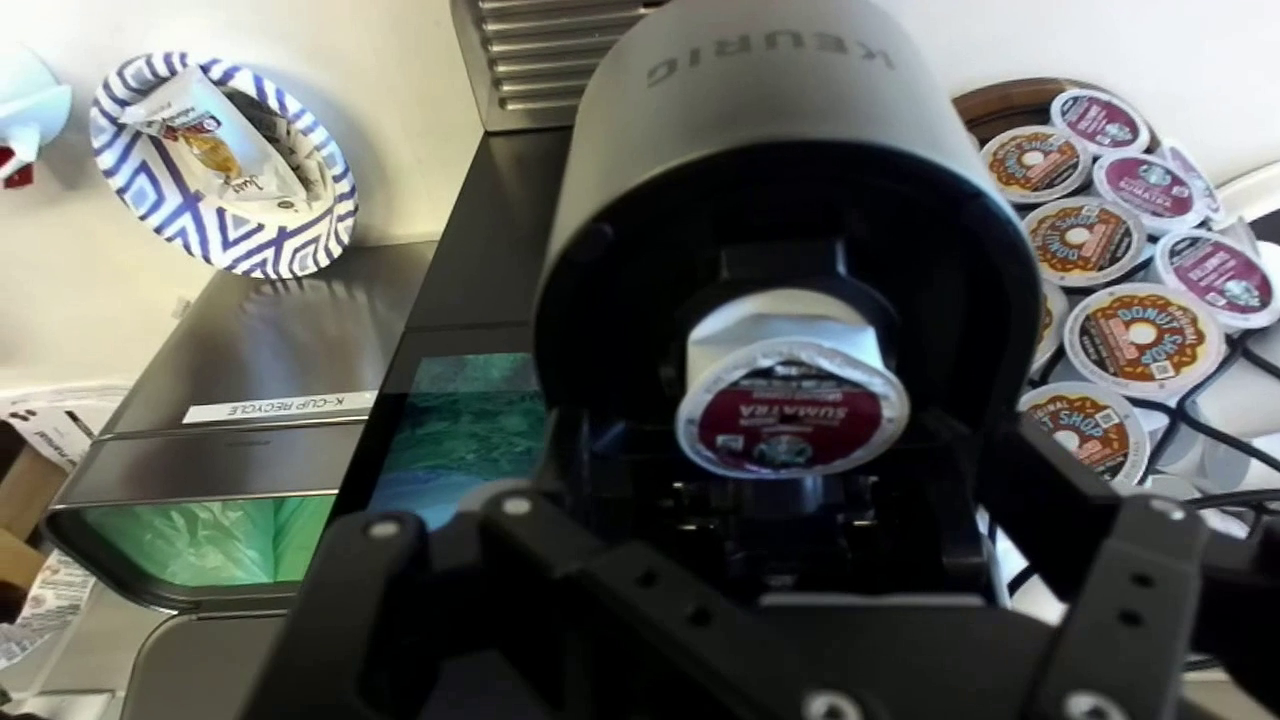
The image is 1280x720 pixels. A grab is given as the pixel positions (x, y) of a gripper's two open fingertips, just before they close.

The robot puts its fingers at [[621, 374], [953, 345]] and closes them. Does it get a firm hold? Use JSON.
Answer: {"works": true}

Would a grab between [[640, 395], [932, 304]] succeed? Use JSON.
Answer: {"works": true}

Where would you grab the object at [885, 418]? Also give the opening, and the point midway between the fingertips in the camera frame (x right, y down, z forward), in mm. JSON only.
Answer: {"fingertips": [[628, 382], [945, 319]], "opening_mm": 75, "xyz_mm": [32, -2, 174]}

